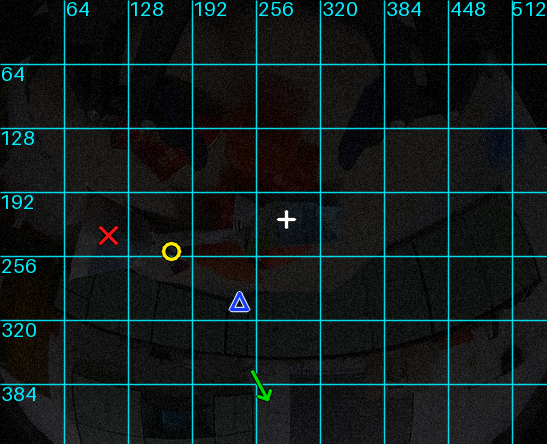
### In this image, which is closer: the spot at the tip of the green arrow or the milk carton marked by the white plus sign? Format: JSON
{"result": "milk carton marked by the white plus sign"}

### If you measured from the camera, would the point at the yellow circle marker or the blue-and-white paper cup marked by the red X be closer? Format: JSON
{"result": "blue-and-white paper cup marked by the red X"}

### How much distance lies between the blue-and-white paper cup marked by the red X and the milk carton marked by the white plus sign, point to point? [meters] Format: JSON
{"result_m": 0.16}

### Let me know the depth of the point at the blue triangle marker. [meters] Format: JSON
{"result_m": 2.42}

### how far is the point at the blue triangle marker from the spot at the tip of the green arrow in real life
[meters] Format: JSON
{"result_m": 1.46}

